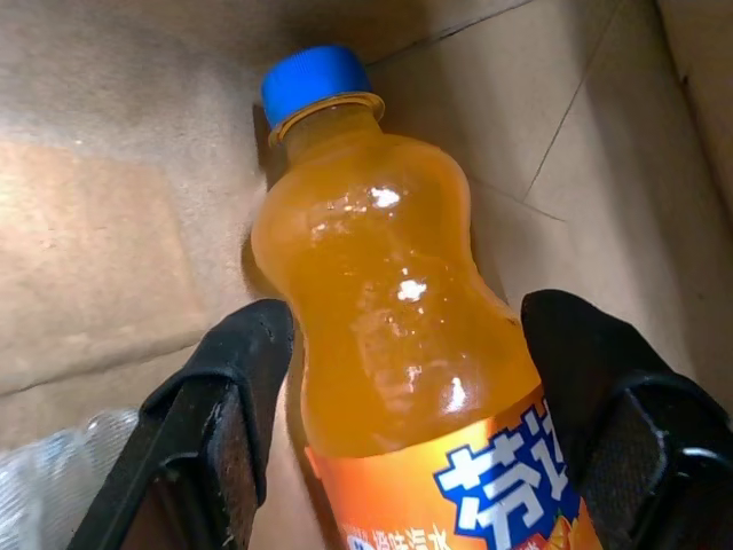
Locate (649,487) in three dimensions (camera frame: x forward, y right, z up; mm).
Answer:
(58, 37, -28)

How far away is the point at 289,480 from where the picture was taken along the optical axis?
12.7 centimetres

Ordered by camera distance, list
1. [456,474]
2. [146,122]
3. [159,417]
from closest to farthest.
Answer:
[159,417], [456,474], [146,122]

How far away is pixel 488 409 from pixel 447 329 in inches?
0.72

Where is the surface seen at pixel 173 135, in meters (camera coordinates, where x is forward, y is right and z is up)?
(0.124, -0.052, 0.038)

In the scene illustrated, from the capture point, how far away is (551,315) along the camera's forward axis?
89 millimetres

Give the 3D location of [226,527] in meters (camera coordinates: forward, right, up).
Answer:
(0.063, -0.019, -0.035)

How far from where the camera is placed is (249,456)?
0.072 meters

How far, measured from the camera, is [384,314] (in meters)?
0.101

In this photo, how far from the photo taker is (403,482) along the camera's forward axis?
0.090 m

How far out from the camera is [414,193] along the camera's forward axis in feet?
0.351

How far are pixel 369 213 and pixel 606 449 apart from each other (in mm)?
66

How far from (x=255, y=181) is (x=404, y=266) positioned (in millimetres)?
63

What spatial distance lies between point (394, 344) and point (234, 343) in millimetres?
37

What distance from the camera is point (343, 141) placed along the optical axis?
0.114 metres

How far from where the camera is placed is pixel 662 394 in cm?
6.2

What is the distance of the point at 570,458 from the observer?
75mm

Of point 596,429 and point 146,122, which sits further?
point 146,122

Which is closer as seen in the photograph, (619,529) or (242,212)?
(619,529)

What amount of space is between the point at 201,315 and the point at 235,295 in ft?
0.042

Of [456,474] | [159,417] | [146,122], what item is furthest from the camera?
[146,122]

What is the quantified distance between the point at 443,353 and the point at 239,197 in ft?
0.257
